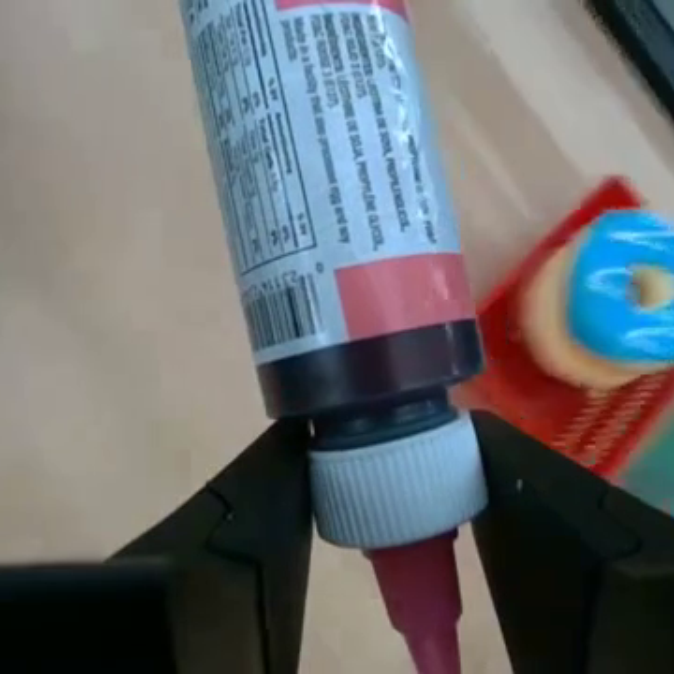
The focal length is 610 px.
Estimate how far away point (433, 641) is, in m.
0.088
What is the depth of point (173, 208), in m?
0.332
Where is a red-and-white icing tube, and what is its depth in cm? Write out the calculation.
Position in the image: (326, 206)
Edge pixels: (251, 351), (470, 305)
Size in pixels = √((470 − 251)² + (351 − 305)²) = 224 px
True size ≈ 3.3 cm
Distance from the camera = focal length × true size ÷ size in pixels = 610 × 3.3 ÷ 224 = 9.0 cm
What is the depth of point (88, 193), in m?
0.321
